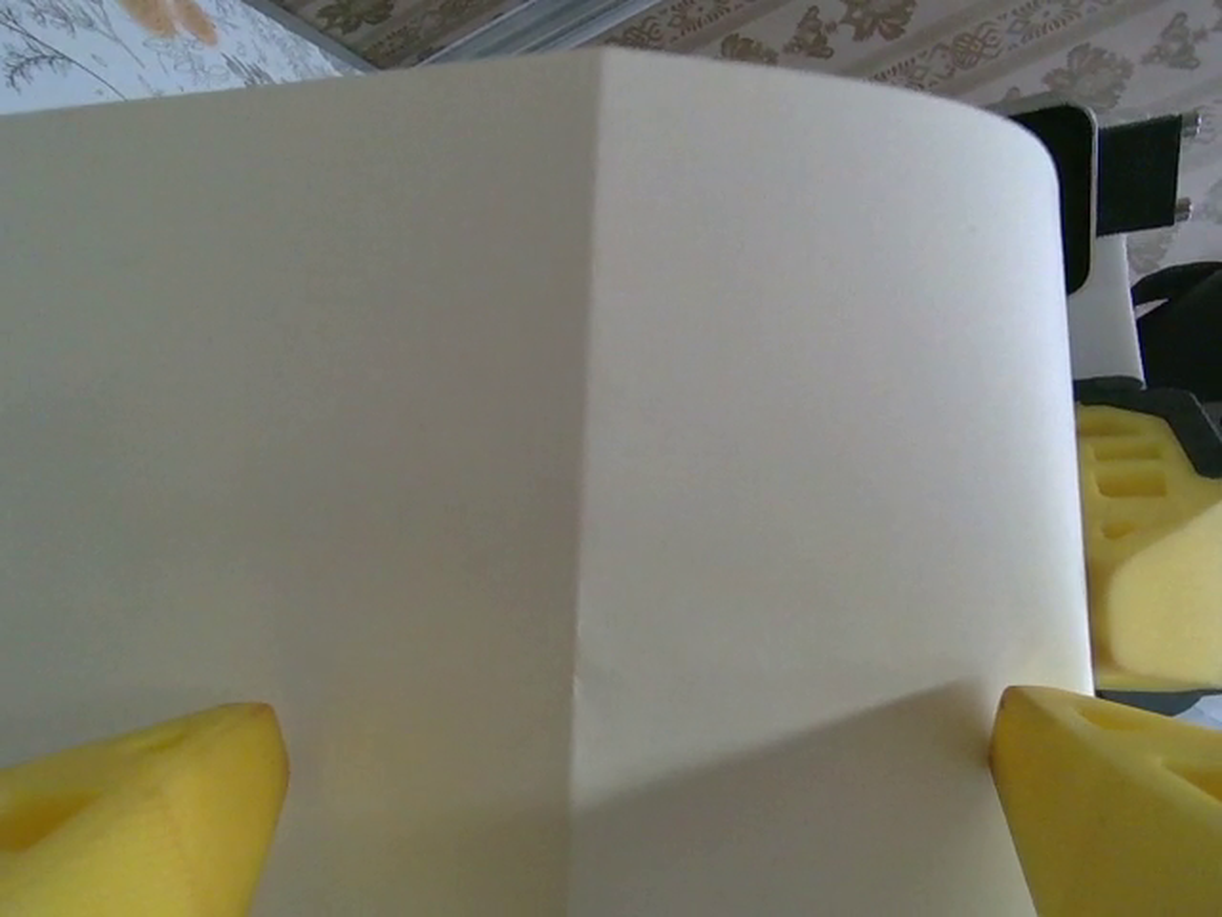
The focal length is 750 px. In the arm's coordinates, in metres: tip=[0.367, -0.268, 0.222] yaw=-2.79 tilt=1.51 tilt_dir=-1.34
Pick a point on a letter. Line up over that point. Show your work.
Letter: pixel (575, 440)
Spot straight below the gripper: (631, 732)
Gap right in the image: about -0.031 m
Gap up in the image: about 0.021 m
Image right, in the arm's axes = (cos(yaw), sin(yaw)) = (cos(-2.79), sin(-2.79)) = (-0.939, -0.344)
Image up, in the arm's axes = (-sin(yaw), cos(yaw)) = (0.344, -0.939)
Move = gap right * image right + gap up * image up = -0.031 * (-0.939, -0.344) + 0.021 * (0.344, -0.939) = (0.036, -0.009) m
Goal = tip + move = (0.367, -0.268) + (0.036, -0.009) = (0.403, -0.277) m
Length of the move = sqrt(0.036^2 + (-0.009)^2) = 0.037 m
Lined up before the move (within 0.02 m)? 0.037 >= 0.02, so no
